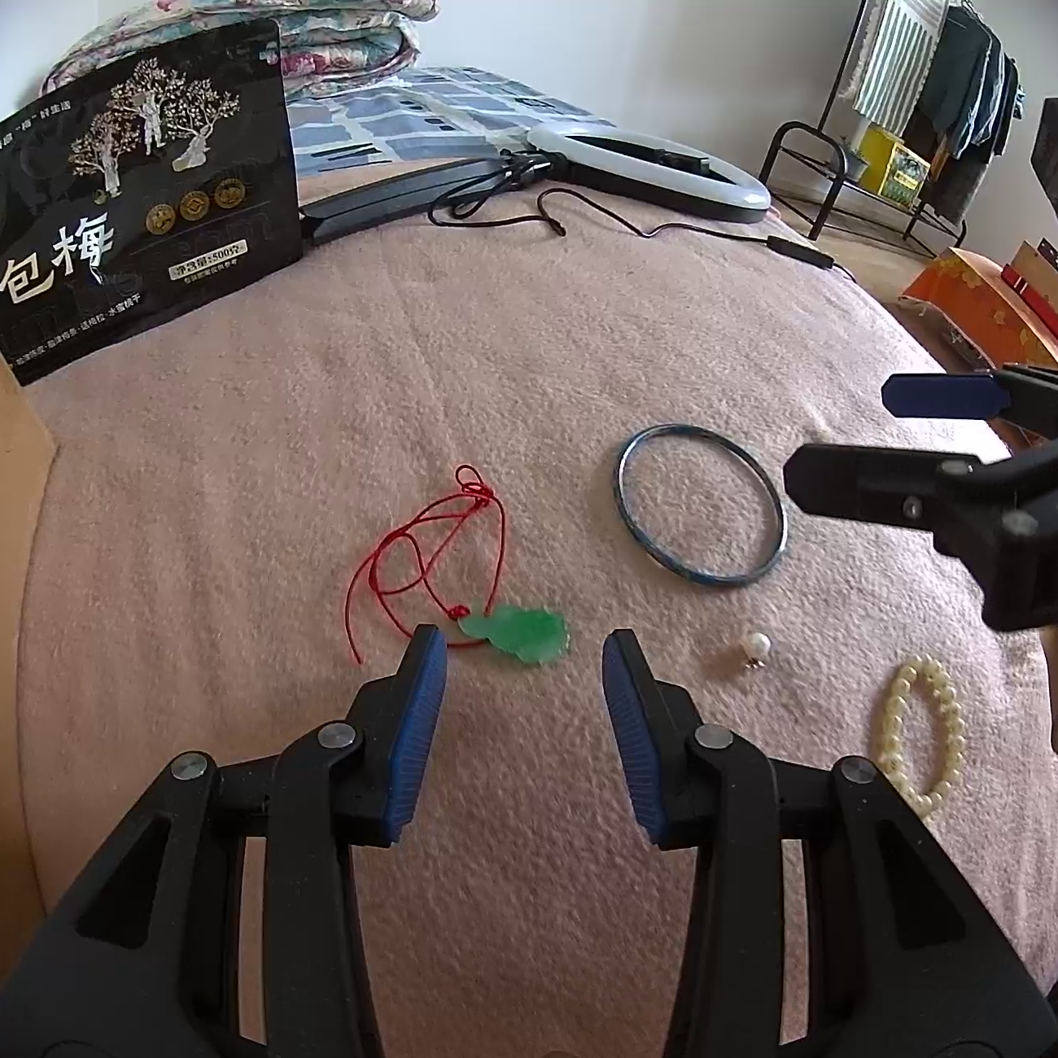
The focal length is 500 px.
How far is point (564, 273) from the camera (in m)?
0.255
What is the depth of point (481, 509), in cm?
16.1
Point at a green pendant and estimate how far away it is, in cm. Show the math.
Location: (533, 637)
Endpoints: (460, 627), (568, 641)
Apparent size = √((568 − 460)² + (641 − 627)²) = 109 px
Actual size ≈ 3.1 cm
Depth = focal length × actual size ÷ apparent size = 500 × 3.1 ÷ 109 = 14.2 cm
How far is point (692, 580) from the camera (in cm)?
15.4
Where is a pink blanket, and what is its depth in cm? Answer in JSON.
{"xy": [239, 449], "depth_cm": 16.3}
